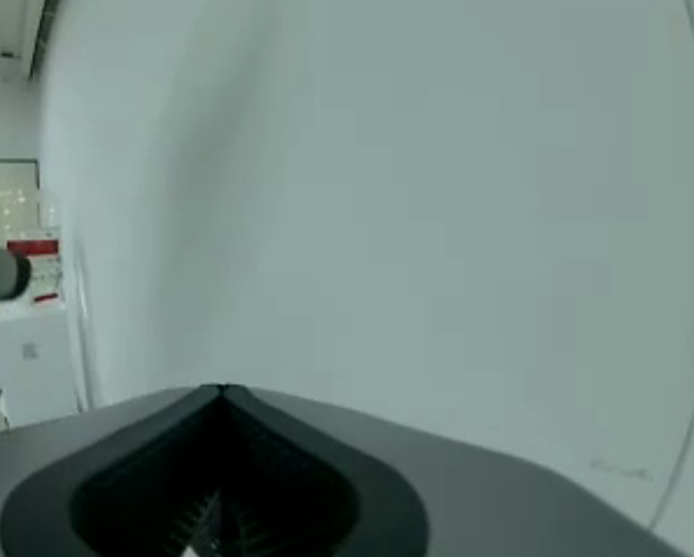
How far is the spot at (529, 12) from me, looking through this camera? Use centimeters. 19.1 cm
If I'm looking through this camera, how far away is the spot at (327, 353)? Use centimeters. 35.4 cm
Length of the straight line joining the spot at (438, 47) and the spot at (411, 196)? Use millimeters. 114 mm
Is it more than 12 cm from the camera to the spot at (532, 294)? yes
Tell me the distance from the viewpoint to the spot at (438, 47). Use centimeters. 23.3 cm
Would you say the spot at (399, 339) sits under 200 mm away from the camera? no
